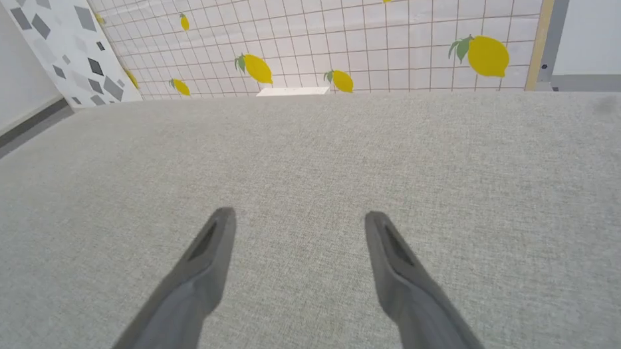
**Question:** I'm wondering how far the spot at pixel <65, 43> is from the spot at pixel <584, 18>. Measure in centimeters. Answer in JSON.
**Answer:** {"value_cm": 162.5}

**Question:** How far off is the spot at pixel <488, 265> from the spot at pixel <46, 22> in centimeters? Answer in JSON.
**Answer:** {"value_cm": 159.0}

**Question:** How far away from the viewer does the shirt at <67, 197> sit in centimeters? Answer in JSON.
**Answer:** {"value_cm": null}

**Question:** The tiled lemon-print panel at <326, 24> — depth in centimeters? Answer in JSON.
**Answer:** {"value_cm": 80.8}

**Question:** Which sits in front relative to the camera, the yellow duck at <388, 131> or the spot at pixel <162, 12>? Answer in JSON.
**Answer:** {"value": null}

